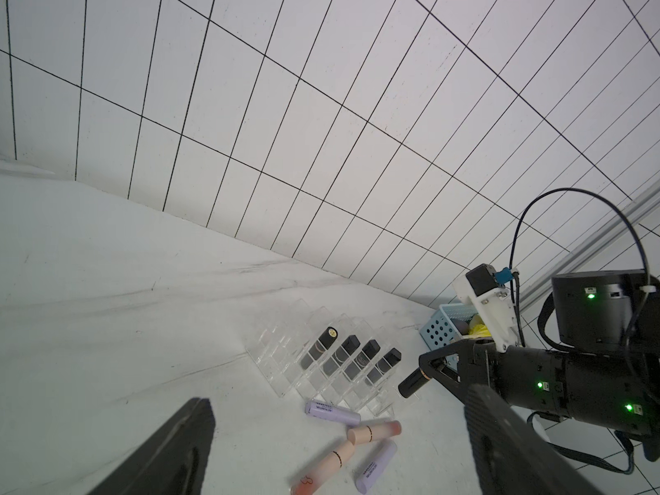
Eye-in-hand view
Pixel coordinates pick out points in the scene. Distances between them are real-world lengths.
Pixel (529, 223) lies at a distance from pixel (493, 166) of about 19.9cm.
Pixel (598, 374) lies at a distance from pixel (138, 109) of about 57.5cm.
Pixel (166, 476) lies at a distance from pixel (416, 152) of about 54.2cm.
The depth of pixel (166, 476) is 6.9cm.
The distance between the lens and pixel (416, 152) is 52.2cm.
